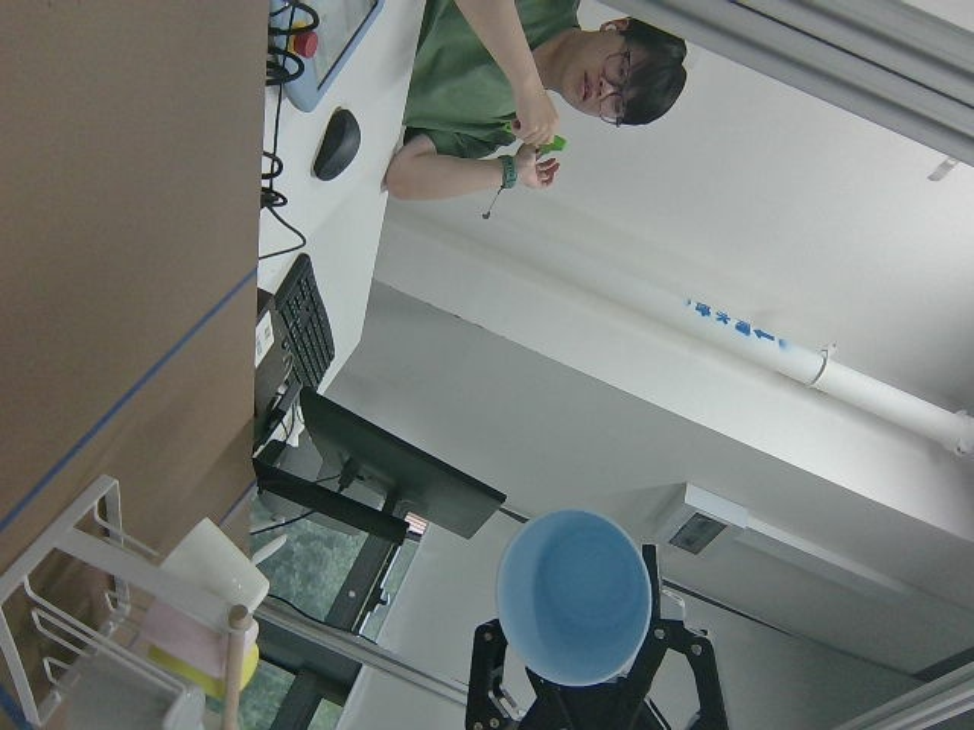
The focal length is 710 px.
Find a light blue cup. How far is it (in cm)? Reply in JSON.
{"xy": [572, 578], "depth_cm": 40.8}
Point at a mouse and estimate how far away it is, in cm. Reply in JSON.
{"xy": [343, 136], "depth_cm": 102.8}
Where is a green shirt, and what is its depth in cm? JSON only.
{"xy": [461, 99], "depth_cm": 137.4}
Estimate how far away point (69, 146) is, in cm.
40.9
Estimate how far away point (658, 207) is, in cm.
265.4
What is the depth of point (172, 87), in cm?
47.8
